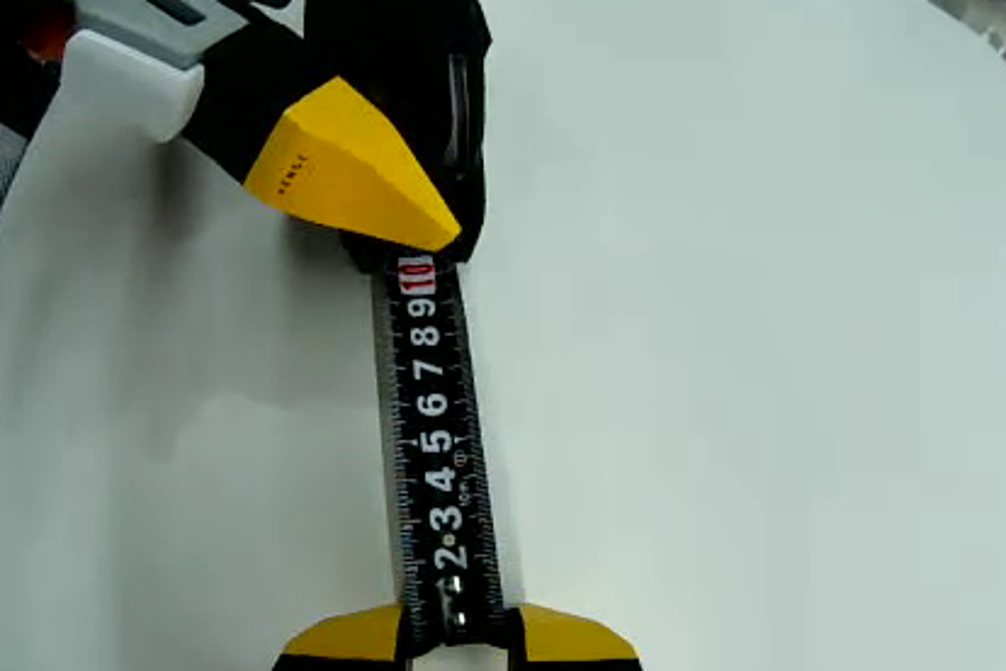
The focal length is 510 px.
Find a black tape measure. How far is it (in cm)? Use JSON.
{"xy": [450, 594], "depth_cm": 10.7}
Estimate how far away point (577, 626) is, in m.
0.09
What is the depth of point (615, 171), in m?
0.19
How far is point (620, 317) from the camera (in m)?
0.16
